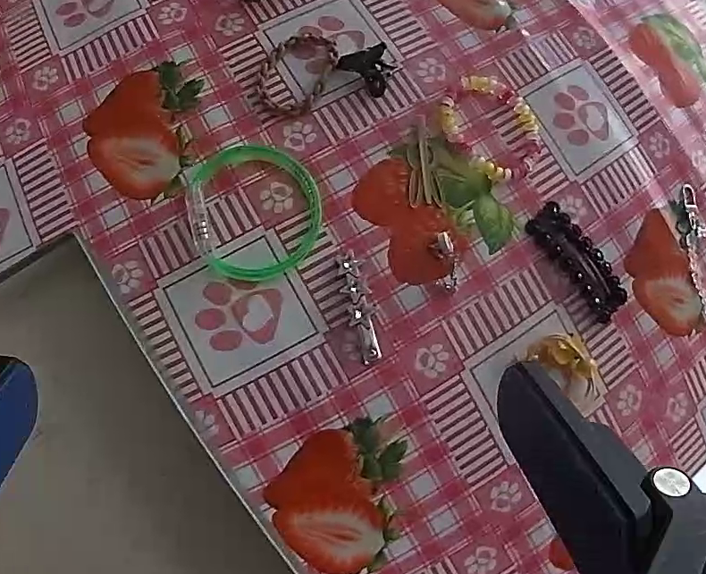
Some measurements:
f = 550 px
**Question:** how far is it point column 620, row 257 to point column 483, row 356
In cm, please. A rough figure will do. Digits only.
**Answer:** 11

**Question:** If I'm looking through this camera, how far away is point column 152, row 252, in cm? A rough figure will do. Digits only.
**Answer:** 30

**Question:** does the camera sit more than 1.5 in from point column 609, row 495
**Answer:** Yes.

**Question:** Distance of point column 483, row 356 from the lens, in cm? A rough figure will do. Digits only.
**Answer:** 31

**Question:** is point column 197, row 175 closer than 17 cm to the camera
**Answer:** No.

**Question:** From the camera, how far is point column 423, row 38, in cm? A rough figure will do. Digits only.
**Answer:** 34

